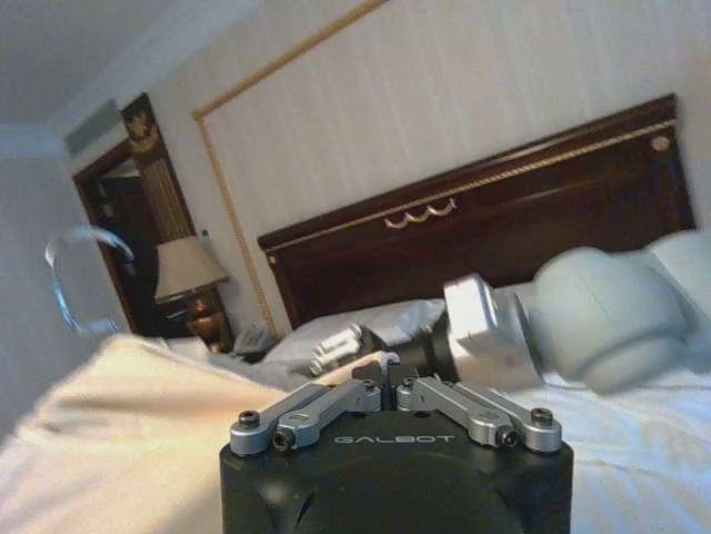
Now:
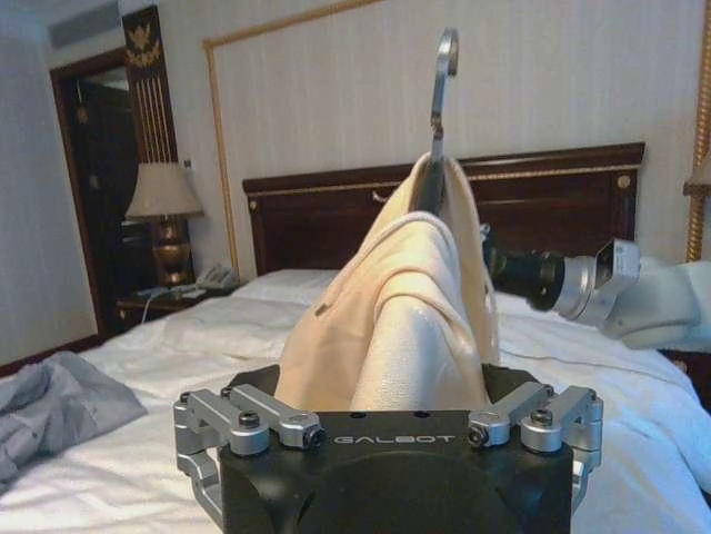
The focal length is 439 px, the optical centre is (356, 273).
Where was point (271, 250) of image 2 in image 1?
[302, 301]
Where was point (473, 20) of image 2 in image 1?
[446, 16]
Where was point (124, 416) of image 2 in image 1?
out of view
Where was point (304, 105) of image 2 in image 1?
[299, 148]
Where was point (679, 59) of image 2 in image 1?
out of view
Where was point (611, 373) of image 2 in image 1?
[695, 396]
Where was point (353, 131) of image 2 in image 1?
[352, 163]
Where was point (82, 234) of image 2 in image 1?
[129, 320]
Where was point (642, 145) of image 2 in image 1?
[670, 97]
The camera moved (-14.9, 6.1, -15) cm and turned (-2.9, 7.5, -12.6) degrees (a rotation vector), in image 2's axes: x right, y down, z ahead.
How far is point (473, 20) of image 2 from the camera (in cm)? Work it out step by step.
In image 1: (446, 16)
Lens distortion: small
With the camera's turn undone = (446, 16) rotated by (2.9, -7.5, 12.6) degrees = (446, 13)
Disparity in x = 446 - 473 = -27 px
Pixels from centre = 446 - 356 = 90 px
Depth = (focal length * move right - pixels from centre * move ahead) / disparity = (439 * (-14.9) - 90 * (-15)) / (-27) = (-6541.1 - (-1350)) / (-27) = -5191.1 / (-27) = 192.3 cm
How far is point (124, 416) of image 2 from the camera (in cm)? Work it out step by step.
In image 1: out of view, so can't triangulate
Depth by eye ~ 101.1 cm
